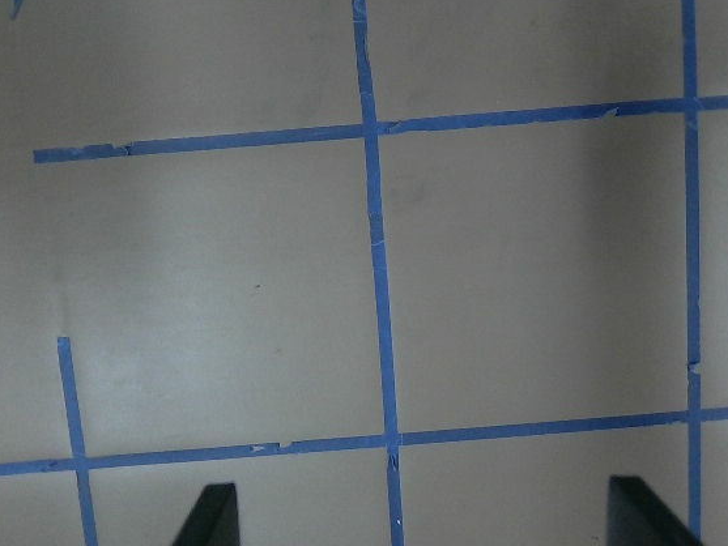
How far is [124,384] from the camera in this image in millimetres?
477

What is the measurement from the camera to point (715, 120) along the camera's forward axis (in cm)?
44.9

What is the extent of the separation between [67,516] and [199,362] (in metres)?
0.169

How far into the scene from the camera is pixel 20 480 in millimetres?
487

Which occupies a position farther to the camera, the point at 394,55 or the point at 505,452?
the point at 505,452

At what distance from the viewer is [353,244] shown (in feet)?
1.518

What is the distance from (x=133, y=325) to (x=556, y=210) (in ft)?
1.097

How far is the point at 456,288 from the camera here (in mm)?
466

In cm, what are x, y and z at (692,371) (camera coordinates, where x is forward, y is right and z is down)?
(47.3, 25.8, 7.8)

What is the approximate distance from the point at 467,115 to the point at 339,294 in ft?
0.542

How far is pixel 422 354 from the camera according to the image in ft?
1.551

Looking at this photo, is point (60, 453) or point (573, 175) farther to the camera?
point (60, 453)

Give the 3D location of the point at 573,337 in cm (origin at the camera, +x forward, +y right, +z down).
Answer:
(47.0, 16.3, 5.0)

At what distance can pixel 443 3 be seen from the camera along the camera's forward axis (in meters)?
0.440

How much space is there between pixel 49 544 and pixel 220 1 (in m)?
0.446

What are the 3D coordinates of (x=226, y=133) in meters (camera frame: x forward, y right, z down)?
(0.453, -0.102, -0.103)

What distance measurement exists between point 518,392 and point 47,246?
37.9cm

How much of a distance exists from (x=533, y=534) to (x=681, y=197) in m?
0.291

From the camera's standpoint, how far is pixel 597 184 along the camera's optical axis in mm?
455

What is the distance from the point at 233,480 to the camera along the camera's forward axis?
48.6cm
